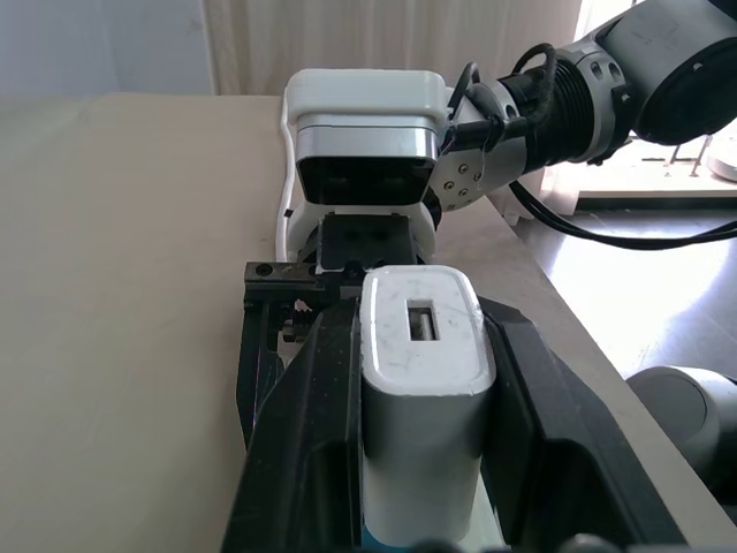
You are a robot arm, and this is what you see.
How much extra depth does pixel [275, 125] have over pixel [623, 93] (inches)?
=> by 11.1 inches
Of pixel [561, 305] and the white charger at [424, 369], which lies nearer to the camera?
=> The white charger at [424, 369] is closest.
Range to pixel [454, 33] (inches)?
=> It's 45.4 inches away.
